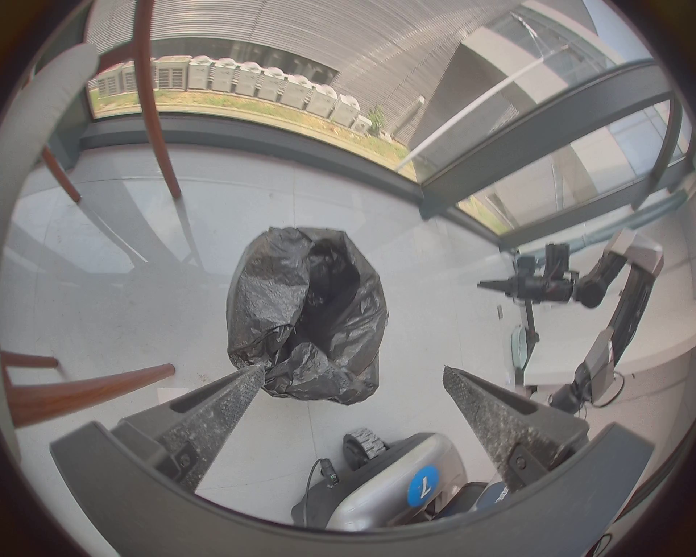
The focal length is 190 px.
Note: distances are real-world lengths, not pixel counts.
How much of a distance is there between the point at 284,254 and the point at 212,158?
1.517 ft

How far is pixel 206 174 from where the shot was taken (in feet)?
1.279

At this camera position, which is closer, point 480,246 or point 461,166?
point 461,166

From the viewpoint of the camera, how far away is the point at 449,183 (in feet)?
2.358

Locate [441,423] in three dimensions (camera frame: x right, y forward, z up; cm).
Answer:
(40.8, 64.3, -62.7)

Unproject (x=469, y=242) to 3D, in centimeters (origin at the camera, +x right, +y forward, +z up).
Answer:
(84.7, 116.2, 25.7)

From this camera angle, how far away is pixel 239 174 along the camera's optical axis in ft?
1.452

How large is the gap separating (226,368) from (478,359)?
1219 mm

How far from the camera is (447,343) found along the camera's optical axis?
76.7cm

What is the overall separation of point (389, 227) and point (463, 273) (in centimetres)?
61.1

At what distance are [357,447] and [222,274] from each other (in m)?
0.518

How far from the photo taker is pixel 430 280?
30.93 inches

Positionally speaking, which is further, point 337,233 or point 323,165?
point 323,165

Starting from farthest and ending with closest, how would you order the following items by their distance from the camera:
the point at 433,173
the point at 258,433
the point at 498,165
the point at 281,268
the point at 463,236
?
the point at 463,236, the point at 433,173, the point at 498,165, the point at 258,433, the point at 281,268

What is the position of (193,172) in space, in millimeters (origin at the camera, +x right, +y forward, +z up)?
(-409, 370, 283)

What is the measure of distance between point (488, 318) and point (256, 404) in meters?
1.407

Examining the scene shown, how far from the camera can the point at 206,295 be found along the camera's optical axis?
0.357 metres

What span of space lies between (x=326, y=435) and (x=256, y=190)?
686 millimetres

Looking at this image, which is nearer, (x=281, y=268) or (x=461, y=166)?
(x=281, y=268)

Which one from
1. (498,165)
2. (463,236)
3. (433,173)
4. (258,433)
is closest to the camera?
(258,433)

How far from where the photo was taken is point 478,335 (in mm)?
969

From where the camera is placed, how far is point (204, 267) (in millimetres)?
364
